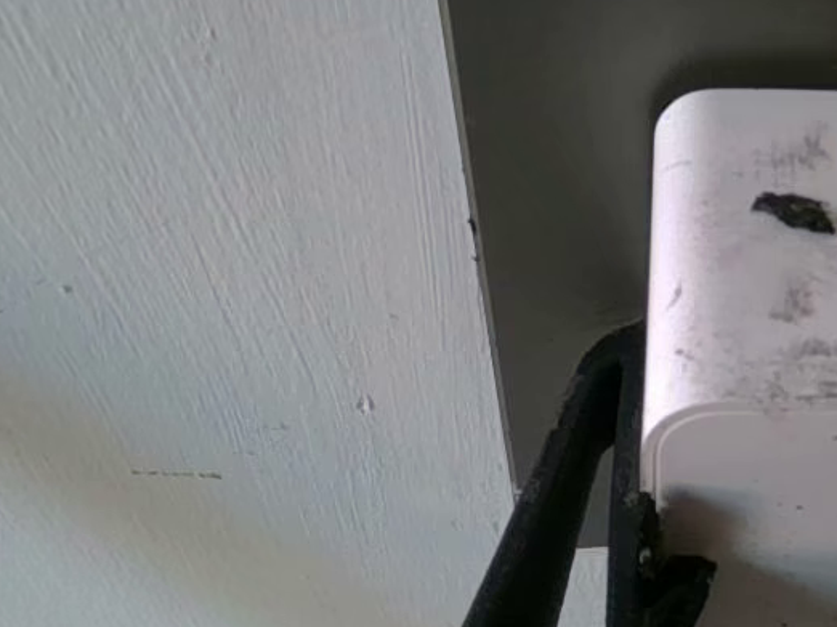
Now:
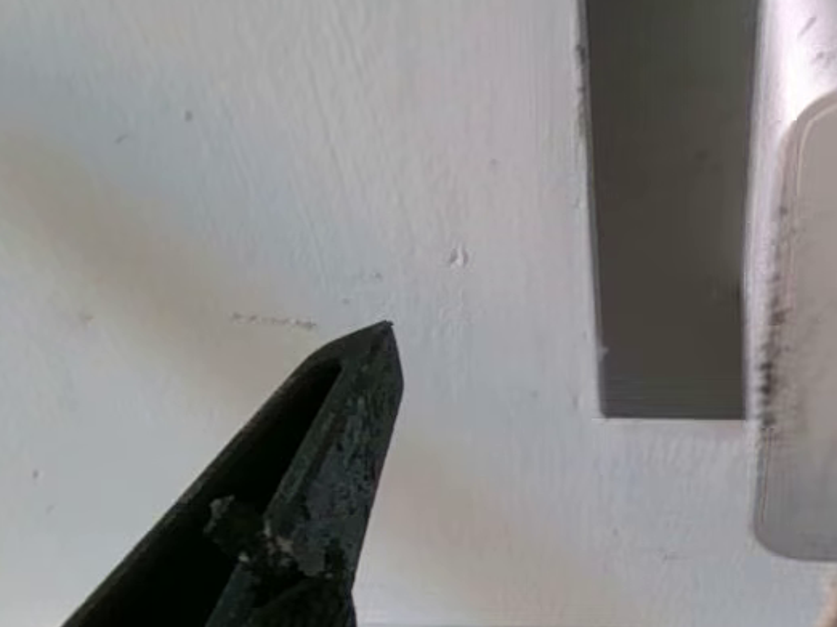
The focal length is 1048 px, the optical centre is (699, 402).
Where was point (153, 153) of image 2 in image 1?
[31, 325]
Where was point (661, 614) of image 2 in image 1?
out of view
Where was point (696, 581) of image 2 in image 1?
out of view
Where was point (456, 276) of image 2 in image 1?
[363, 422]
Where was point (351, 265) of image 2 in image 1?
[253, 418]
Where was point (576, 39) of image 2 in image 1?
[469, 197]
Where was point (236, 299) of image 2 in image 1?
[134, 456]
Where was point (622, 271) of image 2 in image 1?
[534, 415]
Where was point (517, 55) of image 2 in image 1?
[409, 214]
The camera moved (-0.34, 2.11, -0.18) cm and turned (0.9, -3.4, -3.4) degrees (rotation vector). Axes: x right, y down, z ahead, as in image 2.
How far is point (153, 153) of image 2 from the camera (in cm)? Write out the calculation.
Match in image 1: (31, 325)
Lens distortion: small
With the camera's turn undone = (31, 325) rotated by (-0.9, 3.4, 3.4) degrees = (121, 308)
Parallax in y = 308 - 153 = 155 px
Pixels from centre = 308 - 402 = -94 px
Depth = (focal length × move down - pixels from centre × move ahead) / parallax = (1048 × 2.11 - (-94) × (-0.18)) / 155 = (2211.28 - 16.92) / 155 = 2194.36 / 155 = 14.2 cm
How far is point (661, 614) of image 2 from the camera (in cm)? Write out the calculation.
Match in image 1: out of view, so can't triangulate
Depth by eye ≈ 20.9 cm
